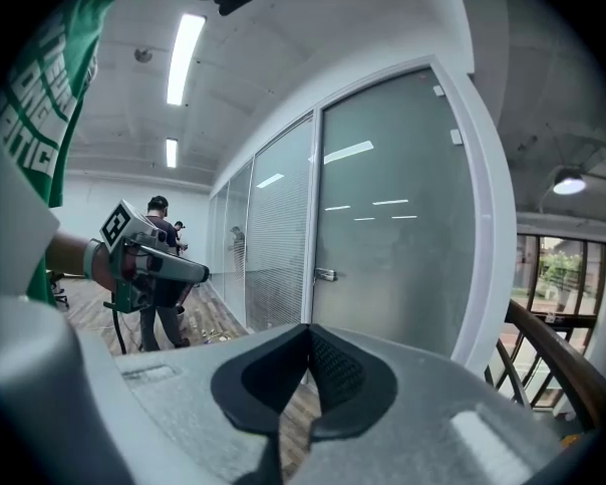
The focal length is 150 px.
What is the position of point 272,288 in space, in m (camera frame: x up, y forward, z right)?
(-0.438, 1.396, -0.294)

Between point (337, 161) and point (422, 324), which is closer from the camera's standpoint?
point (422, 324)

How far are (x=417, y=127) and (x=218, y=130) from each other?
3.84 m

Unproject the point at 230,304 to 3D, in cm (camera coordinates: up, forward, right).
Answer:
(-105.0, 234.5, -124.8)

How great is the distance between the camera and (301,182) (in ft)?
3.82

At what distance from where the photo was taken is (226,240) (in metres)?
2.54

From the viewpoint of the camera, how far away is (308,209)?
1.07 metres

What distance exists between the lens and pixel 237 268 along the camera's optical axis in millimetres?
2076

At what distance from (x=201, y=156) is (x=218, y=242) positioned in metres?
2.80

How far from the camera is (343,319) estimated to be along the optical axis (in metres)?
0.85

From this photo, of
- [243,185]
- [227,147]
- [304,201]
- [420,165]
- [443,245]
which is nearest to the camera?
[443,245]

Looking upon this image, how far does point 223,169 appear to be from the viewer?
10.605 feet

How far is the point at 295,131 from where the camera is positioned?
4.196 ft

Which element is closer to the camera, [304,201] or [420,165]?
[420,165]

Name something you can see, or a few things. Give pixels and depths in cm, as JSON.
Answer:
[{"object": "handle", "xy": [326, 275], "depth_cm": 96.8}]

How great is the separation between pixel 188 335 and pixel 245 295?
3.094 ft

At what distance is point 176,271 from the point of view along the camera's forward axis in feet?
0.54

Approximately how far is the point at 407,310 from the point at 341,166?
929mm
